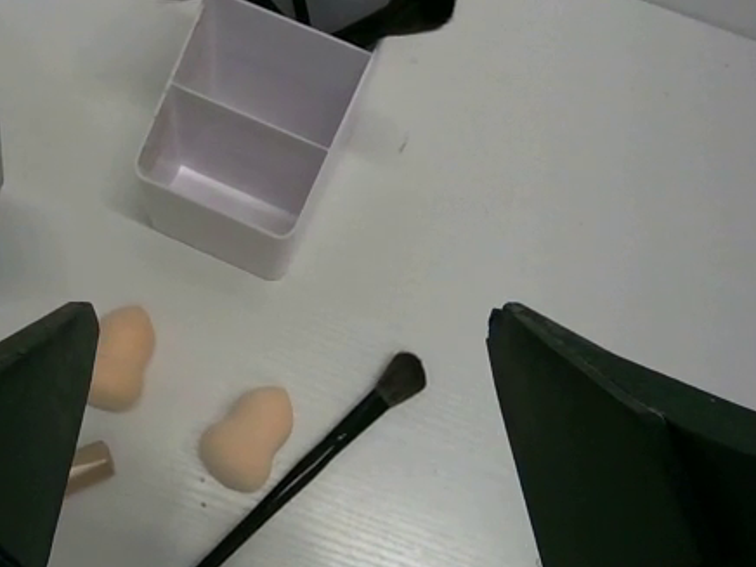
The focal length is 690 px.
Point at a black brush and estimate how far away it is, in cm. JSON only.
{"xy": [404, 377], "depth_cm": 39.2}
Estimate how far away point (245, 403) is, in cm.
36.3
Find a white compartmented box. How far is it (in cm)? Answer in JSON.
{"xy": [247, 137], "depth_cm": 37.4}
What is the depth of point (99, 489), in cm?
35.8
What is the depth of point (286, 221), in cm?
42.9
